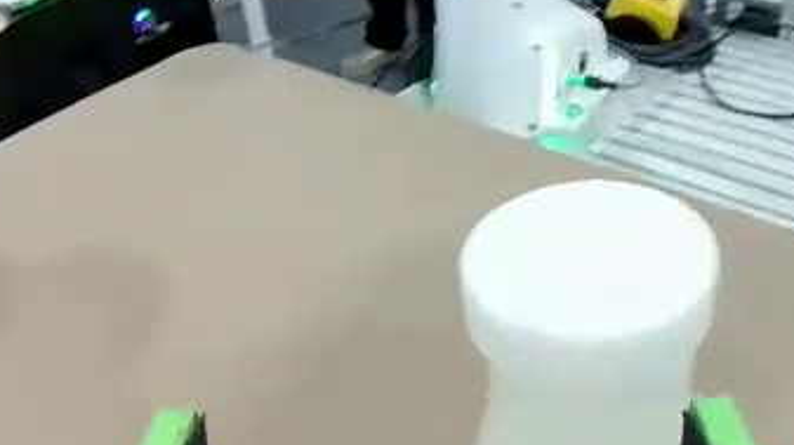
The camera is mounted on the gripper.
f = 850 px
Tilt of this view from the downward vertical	56°
